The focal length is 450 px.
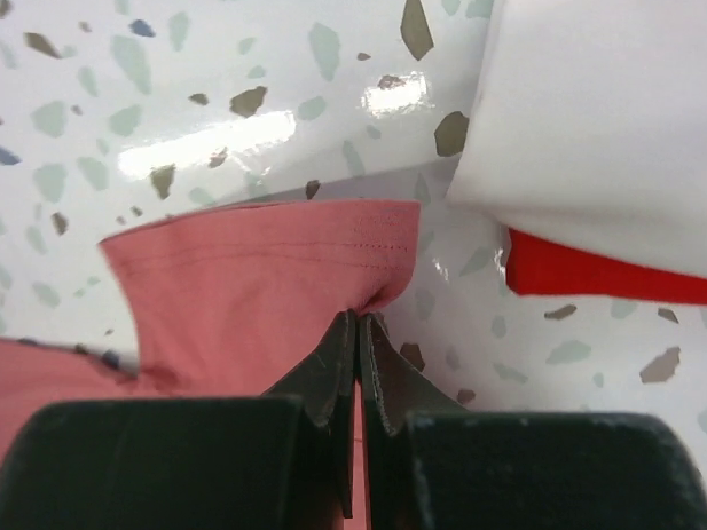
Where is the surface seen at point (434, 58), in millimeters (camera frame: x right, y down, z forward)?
(33, -83, 181)

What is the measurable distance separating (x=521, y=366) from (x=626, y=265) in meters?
0.076

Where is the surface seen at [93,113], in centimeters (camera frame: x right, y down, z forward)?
(-12.7, -7.4, 22.1)

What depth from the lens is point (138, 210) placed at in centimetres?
23.4

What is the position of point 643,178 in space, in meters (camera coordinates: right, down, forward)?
(0.087, -0.026, 0.132)

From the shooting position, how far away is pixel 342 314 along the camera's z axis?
0.143m

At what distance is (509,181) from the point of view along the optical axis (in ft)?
0.477

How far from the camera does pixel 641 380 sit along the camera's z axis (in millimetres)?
209

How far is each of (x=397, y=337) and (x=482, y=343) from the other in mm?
43

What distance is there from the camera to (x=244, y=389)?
0.824ft

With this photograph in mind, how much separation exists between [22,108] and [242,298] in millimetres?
145

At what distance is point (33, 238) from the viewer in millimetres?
255

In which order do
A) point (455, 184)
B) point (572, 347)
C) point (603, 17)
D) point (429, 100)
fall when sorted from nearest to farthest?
point (603, 17)
point (455, 184)
point (429, 100)
point (572, 347)

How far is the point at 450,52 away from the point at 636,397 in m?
0.182

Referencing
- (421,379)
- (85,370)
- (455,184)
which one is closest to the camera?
(421,379)

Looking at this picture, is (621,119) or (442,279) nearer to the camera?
(621,119)

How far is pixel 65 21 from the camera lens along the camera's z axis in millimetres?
207

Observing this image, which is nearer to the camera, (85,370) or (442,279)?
(442,279)

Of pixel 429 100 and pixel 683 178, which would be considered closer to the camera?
pixel 683 178

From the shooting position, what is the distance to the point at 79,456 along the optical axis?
32mm

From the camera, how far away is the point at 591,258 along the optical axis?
16.7 centimetres

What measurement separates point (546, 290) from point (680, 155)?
0.221ft

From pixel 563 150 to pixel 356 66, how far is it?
9.4 centimetres
